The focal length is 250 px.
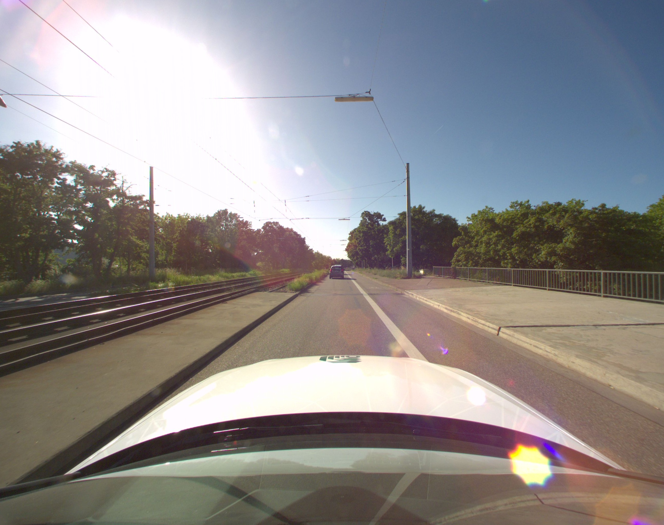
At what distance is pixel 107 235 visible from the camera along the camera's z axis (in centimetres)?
2031

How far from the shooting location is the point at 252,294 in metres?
11.4

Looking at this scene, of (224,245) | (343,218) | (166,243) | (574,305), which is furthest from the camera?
(224,245)

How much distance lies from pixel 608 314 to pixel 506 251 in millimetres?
12218

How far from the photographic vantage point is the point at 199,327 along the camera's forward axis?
5.48m

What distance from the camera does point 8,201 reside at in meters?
13.8

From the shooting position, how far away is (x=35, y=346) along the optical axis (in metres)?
4.28

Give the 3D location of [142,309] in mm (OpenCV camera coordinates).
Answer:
(-5920, 1454, 7578)

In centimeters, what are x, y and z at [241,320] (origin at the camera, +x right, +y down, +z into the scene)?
(-238, 147, 625)

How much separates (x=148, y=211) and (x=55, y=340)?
18914 millimetres

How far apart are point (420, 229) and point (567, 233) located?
20.1 meters

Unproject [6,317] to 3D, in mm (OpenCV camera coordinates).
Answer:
(-8895, 1513, 6686)

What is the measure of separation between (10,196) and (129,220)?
7.23m

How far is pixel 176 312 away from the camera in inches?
265

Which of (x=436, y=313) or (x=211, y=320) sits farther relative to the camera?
(x=436, y=313)

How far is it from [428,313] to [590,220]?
40.6 feet

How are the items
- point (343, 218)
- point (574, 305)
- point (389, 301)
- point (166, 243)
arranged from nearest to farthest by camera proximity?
point (574, 305) < point (389, 301) < point (343, 218) < point (166, 243)

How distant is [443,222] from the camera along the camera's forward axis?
3547 cm

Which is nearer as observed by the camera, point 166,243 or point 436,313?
point 436,313

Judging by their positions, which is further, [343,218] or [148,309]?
[343,218]

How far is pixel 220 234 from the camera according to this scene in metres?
54.3

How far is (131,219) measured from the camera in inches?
815

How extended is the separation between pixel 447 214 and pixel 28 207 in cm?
4151
